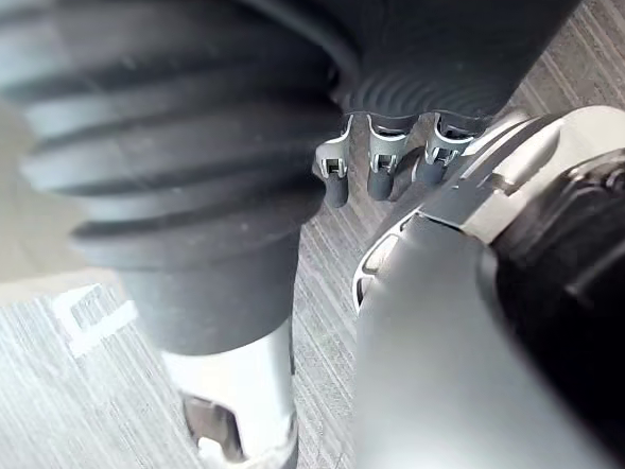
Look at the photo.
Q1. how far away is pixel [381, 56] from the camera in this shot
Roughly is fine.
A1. 0.06 metres

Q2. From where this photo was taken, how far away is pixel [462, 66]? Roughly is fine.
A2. 0.07 metres

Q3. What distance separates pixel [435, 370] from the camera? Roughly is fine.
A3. 0.10 metres

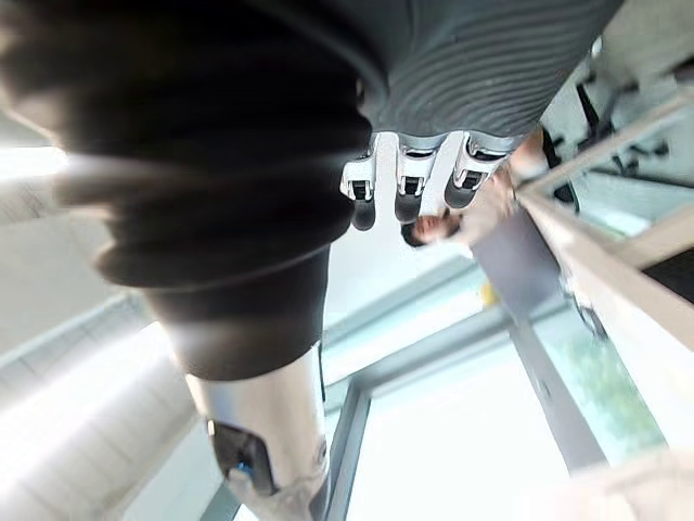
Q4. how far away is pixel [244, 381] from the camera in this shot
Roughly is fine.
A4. 0.10 metres

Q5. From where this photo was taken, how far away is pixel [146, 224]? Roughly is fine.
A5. 0.05 metres

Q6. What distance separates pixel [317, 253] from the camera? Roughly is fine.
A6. 0.06 metres

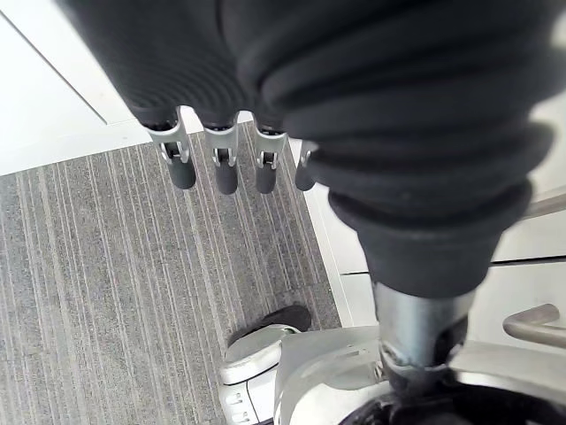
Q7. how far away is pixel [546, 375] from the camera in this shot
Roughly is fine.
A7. 0.08 metres

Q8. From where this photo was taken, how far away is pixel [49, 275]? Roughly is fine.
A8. 0.56 metres

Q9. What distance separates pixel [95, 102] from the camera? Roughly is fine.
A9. 0.49 metres

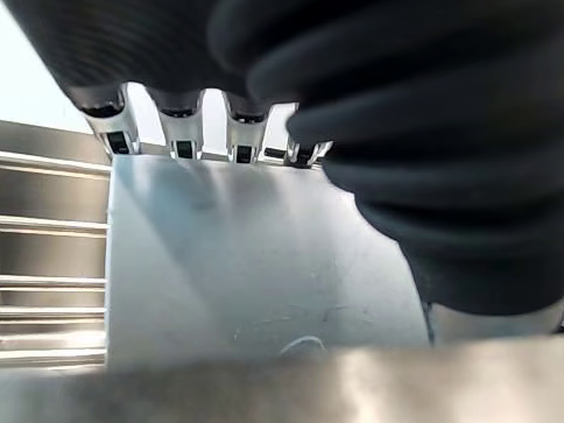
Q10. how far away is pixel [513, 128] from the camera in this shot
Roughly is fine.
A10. 0.05 metres

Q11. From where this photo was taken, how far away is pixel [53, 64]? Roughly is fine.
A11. 0.06 metres

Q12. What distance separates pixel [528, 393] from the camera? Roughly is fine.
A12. 0.08 metres

